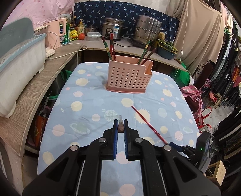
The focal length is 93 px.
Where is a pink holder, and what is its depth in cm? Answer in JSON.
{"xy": [128, 75], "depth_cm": 35.1}
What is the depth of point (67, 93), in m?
0.355
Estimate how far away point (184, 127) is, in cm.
33.9
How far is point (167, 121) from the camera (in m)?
0.346
